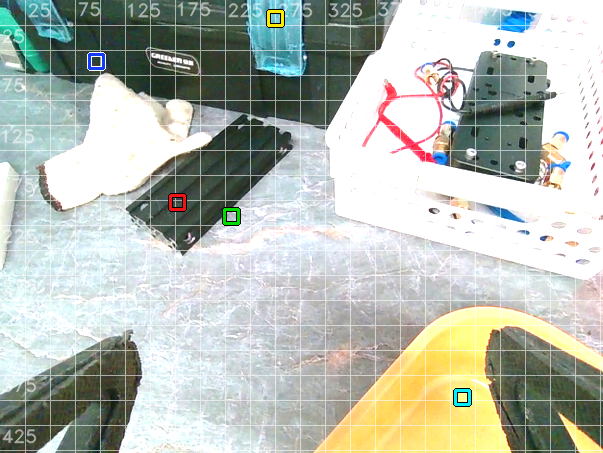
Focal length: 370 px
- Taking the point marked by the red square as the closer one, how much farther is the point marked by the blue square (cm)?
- 10.7 centimeters
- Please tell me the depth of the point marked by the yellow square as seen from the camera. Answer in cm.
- 27.8 centimeters
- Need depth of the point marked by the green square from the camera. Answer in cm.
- 30.5 centimeters
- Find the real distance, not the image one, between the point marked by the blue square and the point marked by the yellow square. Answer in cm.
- 23.8 centimeters
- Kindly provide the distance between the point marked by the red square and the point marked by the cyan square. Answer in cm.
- 23.8 centimeters
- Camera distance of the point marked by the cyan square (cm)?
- 21.0 centimeters
